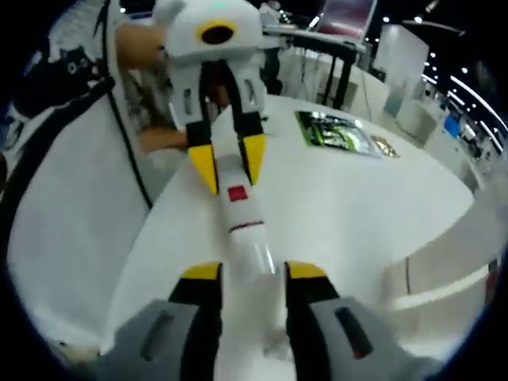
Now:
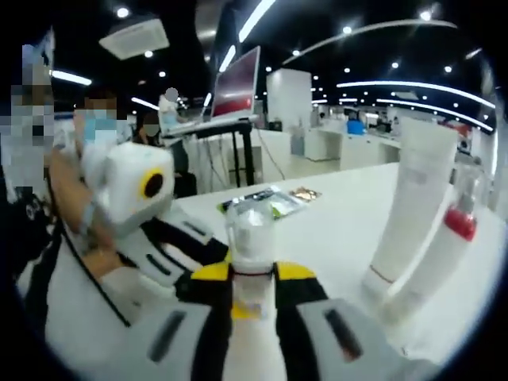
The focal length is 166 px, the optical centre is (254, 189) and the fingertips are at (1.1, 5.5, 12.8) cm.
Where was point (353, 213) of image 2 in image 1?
[418, 196]
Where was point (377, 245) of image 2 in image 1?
[426, 242]
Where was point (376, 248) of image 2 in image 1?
[424, 244]
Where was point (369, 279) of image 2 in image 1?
[397, 271]
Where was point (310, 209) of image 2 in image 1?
[384, 163]
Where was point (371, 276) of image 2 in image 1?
[399, 271]
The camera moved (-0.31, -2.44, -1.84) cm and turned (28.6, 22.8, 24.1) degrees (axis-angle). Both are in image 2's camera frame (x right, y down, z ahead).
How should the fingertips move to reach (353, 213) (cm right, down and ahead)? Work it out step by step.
Same point in image 1: (418, 196)
Lens distortion: too large to triangulate
Estimated depth ≈ 29.6 cm
Right of the camera ≈ 20.4 cm
Down from the camera ≈ 4.9 cm
Offset = (right, down, depth) − fingertips = (20.4, 4.9, 29.6) − (1.1, 5.5, 12.8) = (19.3, -0.6, 16.8) cm
Between the fingers? no
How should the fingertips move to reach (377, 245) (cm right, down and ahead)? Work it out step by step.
Same point in image 1: (426, 242)
Lens distortion: too large to triangulate
Estimated depth ≈ 20.1 cm
Right of the camera ≈ 19.7 cm
Down from the camera ≈ 9.0 cm
Offset = (right, down, depth) − fingertips = (19.7, 9.0, 20.1) − (1.1, 5.5, 12.8) = (18.6, 3.5, 7.3) cm
Between the fingers? no
